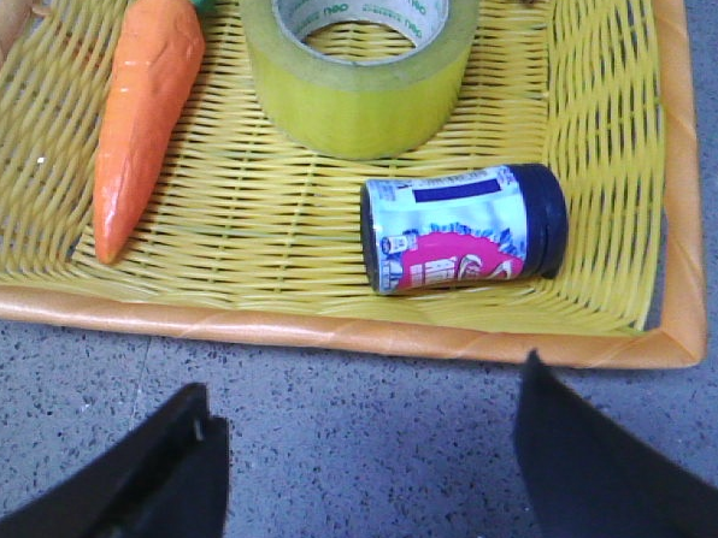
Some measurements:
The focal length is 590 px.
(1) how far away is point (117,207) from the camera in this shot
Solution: The camera is 261 millimeters from point (117,207).
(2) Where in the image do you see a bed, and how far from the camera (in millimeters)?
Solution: This photo doesn't show any bed.
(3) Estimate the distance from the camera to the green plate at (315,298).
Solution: I can't find the green plate in this picture.
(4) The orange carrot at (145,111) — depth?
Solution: Roughly 274 millimeters.
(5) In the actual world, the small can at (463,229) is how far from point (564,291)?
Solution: Estimated: 55 millimeters.
